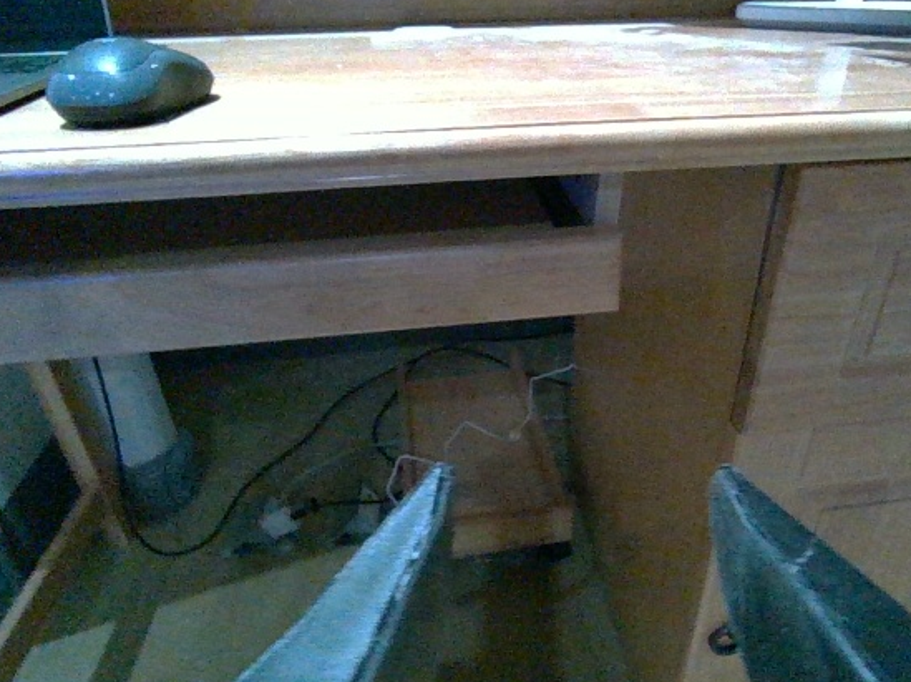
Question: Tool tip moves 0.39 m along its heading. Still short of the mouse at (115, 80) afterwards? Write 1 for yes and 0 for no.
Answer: 0

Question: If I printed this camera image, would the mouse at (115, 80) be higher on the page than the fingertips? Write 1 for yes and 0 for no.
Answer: 1

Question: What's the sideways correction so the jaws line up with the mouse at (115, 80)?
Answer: 8.2 in left

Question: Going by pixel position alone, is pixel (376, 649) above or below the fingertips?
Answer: below

